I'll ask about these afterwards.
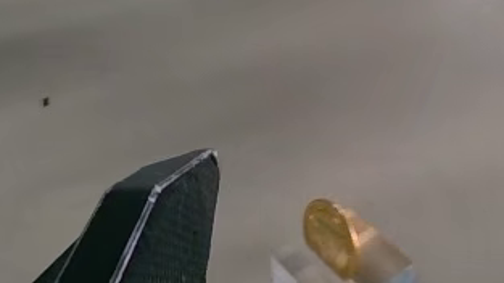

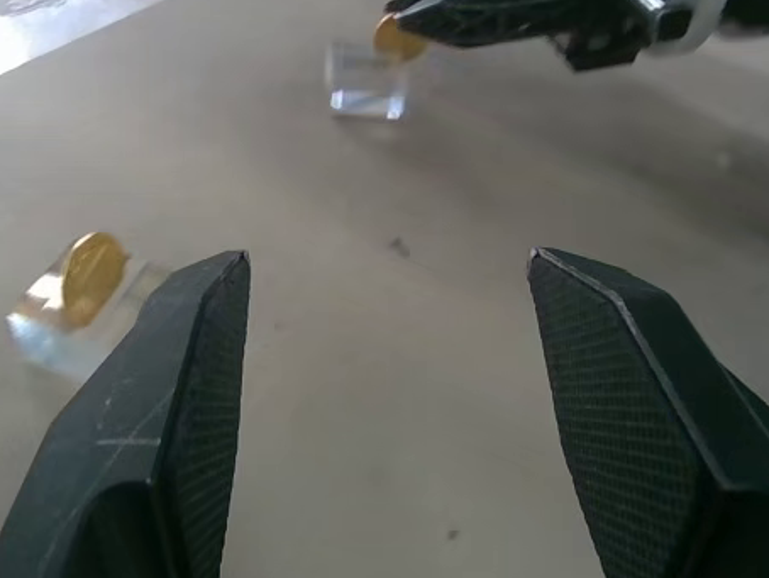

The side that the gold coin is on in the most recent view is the left.
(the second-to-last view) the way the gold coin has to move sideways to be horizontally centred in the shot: left.
